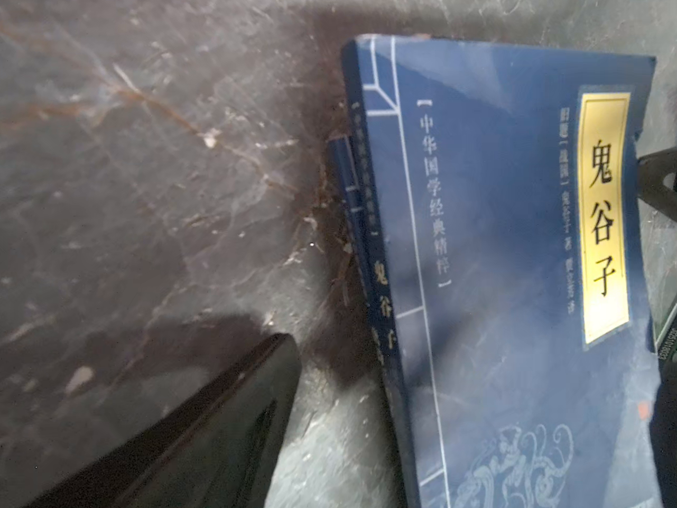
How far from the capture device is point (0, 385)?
0.269 feet

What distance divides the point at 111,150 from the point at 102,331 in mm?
39

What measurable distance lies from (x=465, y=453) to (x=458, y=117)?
103 mm

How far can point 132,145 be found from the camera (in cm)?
9.4

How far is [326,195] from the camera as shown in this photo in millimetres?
119

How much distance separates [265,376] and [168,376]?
0.098 ft

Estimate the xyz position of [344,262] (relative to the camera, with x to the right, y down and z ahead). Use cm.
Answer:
(0.3, 0.3, 12.4)

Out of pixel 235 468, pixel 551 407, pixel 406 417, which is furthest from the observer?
pixel 551 407

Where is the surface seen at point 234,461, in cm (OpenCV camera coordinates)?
(-2.1, 4.2, 8.1)

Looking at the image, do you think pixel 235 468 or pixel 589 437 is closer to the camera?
pixel 235 468

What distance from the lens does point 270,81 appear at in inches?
4.28

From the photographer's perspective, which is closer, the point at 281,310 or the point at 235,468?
the point at 235,468

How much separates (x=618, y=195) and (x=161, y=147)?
0.570 feet

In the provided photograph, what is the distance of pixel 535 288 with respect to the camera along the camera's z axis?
0.409 feet

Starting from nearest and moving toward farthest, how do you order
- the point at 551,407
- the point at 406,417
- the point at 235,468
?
1. the point at 235,468
2. the point at 406,417
3. the point at 551,407

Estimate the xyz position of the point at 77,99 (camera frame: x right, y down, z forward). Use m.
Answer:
(-0.056, -0.032, 0.089)

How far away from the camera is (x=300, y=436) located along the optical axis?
0.116 meters

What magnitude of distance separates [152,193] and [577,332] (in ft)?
0.520

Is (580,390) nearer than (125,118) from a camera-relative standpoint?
No

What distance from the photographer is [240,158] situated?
0.346 feet

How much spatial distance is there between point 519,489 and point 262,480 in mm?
103

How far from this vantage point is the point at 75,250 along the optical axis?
90mm

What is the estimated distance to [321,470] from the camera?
0.394 ft
